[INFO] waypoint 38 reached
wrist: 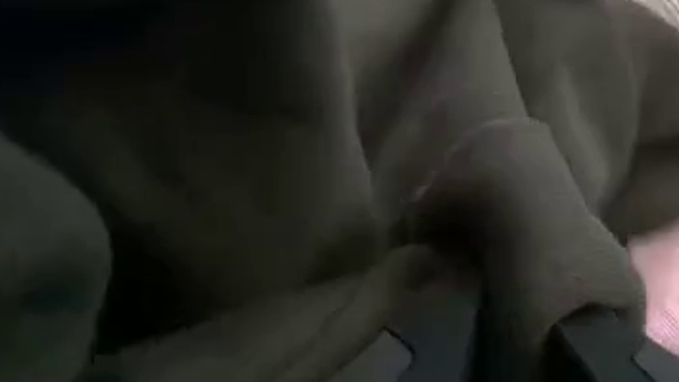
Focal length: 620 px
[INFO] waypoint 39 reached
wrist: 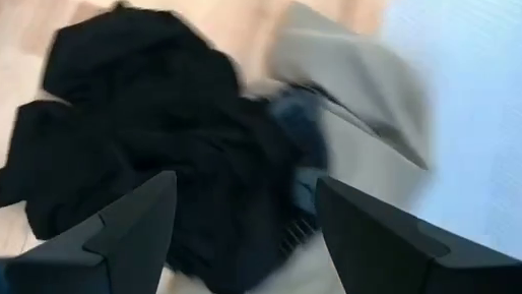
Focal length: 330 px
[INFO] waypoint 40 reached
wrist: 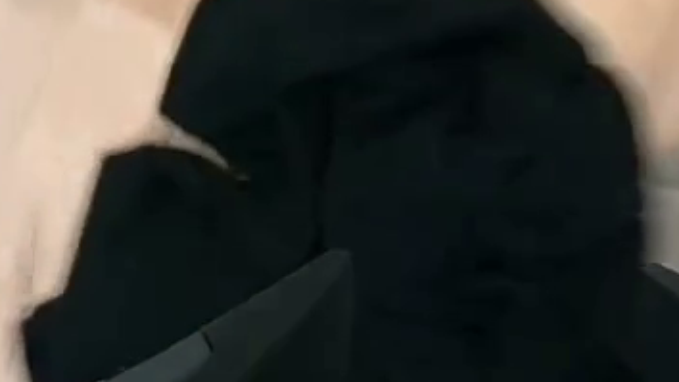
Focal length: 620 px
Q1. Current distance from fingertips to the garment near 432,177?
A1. approx. 146 mm

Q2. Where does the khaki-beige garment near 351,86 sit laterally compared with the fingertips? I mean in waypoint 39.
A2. right: 125 mm

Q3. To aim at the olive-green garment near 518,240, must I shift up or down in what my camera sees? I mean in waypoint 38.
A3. up

